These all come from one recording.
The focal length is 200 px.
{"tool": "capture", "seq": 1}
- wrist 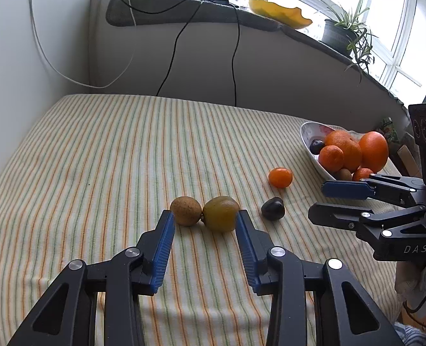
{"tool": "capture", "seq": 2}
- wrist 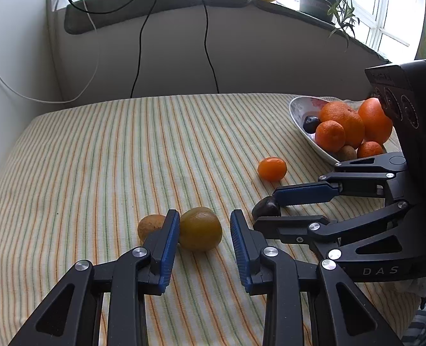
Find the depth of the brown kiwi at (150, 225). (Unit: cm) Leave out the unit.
12.6
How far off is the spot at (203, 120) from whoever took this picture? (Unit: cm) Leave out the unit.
25.1
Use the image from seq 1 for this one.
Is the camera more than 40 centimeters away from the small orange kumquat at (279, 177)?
No
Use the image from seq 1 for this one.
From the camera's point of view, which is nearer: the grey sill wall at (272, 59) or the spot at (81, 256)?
spot at (81, 256)
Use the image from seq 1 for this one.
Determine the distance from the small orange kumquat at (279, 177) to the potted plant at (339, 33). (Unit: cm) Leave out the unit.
62.9
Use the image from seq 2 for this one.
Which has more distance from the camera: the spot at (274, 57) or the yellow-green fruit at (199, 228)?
spot at (274, 57)
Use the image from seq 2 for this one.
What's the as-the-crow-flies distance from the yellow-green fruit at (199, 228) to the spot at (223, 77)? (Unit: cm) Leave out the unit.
44.5
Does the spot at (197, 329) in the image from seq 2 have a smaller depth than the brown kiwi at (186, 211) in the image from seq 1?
Yes
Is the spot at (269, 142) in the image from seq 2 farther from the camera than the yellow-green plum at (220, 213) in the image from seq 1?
Yes
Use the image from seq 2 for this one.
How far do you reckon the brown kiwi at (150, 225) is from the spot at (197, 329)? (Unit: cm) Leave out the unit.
7.9
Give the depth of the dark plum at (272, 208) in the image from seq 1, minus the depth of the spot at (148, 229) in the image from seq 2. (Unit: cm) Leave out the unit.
5.7
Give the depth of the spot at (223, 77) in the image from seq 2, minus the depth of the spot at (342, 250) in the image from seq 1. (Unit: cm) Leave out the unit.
29.0
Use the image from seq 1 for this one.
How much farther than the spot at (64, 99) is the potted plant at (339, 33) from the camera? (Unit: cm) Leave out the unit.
17.5
